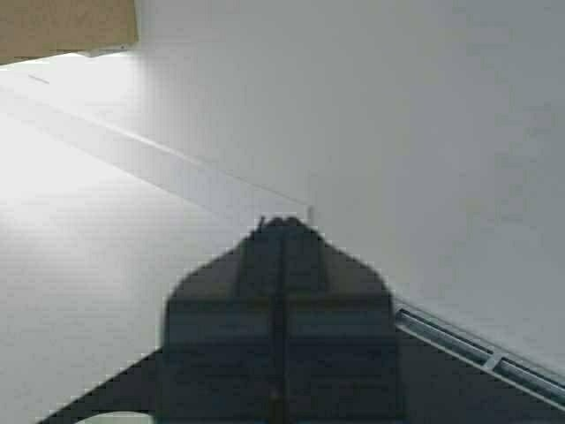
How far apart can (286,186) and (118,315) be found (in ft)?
1.133

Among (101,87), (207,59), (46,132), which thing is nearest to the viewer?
(207,59)

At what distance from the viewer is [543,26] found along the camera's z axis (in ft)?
2.148

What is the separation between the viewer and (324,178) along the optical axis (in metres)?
0.929

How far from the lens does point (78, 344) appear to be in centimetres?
77.2

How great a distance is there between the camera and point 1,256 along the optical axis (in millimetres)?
965

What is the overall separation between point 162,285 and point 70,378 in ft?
0.722

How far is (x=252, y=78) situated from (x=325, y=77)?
0.508ft

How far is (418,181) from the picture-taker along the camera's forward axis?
0.822 m

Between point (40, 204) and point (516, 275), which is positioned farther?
point (40, 204)

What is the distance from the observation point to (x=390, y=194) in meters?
0.860

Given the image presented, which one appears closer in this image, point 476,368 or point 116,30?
point 476,368

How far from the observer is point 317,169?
0.931 m

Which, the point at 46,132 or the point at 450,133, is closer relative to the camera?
the point at 450,133

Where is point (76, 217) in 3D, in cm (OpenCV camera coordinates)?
(-44.6, 3.8, 109.4)

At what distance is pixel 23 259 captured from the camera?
95.7 cm

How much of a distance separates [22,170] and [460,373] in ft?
3.424

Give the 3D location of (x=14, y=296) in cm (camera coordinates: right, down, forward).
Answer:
(-44.9, 15.1, 86.7)

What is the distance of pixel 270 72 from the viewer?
93.0 centimetres

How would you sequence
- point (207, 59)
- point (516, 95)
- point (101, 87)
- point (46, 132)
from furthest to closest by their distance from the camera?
1. point (46, 132)
2. point (101, 87)
3. point (207, 59)
4. point (516, 95)

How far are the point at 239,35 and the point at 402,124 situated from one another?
1.079 ft

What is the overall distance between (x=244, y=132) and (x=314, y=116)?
0.164 metres

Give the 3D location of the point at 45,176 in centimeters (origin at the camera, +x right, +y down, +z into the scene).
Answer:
(-58.4, -4.9, 126.2)
